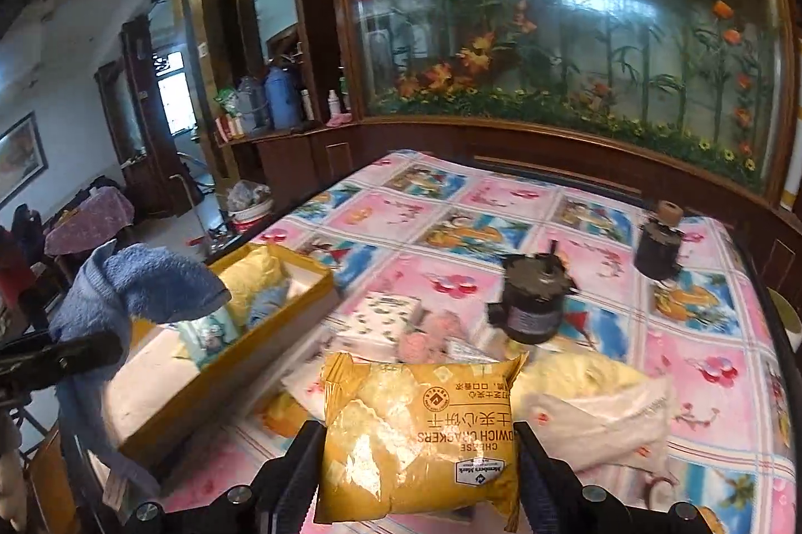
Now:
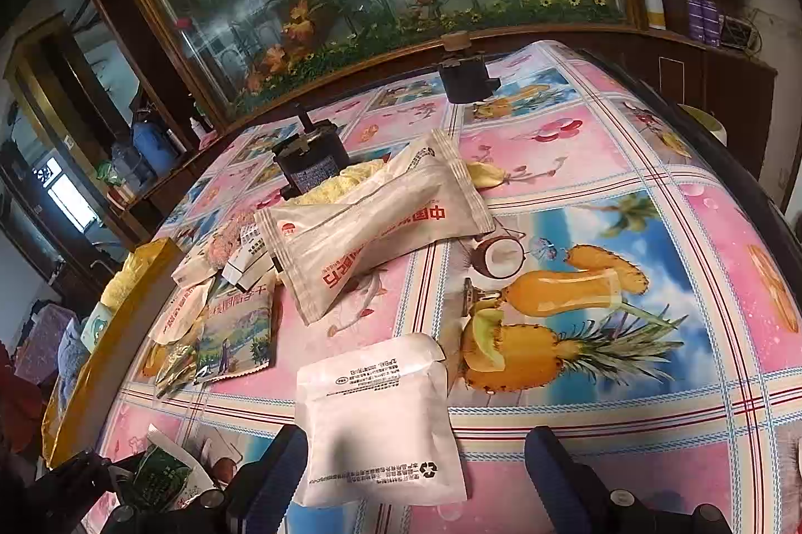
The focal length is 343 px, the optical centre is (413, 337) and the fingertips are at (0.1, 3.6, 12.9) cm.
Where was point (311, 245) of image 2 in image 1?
[561, 450]
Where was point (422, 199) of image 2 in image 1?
[646, 443]
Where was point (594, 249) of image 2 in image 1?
[711, 513]
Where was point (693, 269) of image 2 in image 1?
out of view
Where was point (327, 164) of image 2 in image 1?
[551, 318]
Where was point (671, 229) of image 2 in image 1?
[754, 515]
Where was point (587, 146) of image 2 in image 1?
[734, 406]
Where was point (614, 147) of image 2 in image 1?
[751, 419]
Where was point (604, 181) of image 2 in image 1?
[736, 453]
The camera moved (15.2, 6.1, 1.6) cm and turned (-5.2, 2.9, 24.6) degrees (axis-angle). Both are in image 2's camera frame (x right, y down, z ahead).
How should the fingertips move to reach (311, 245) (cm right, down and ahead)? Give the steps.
Same point in image 1: (561, 450)
Lens distortion: too large to triangulate
Estimated depth ≈ 17.9 cm
Right of the camera ≈ -5.7 cm
Down from the camera ≈ -5.1 cm
Offset = (right, down, depth) − fingertips = (-5.7, -5.1, 17.9) − (0.1, 3.6, 12.9) = (-5.8, -8.7, 5.0) cm
Is that point where the fingertips would close? no
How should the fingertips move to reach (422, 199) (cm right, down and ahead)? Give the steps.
Same point in image 1: (646, 443)
Lens distortion: too large to triangulate
Estimated depth ≈ 17.5 cm
Right of the camera ≈ 0.5 cm
Down from the camera ≈ -7.5 cm
Offset = (right, down, depth) − fingertips = (0.5, -7.5, 17.5) − (0.1, 3.6, 12.9) = (0.4, -11.1, 4.6) cm
Is that point where the fingertips would close? no
